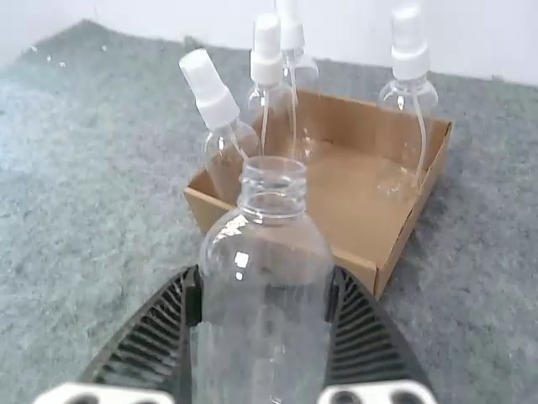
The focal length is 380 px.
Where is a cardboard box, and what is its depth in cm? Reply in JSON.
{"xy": [366, 226], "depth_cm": 30.8}
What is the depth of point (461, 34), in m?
0.41
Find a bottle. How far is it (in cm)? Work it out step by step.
Pixel: (266, 257)
Edge pixels: (203, 278), (327, 283)
Size in pixels = √((327 − 203)² + (283 − 278)²) = 124 px
Actual size ≈ 4.0 cm
Depth = focal length × actual size / size in pixels = 380 × 4.0 / 124 = 12.3 cm
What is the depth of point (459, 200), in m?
0.32
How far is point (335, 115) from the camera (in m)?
0.35
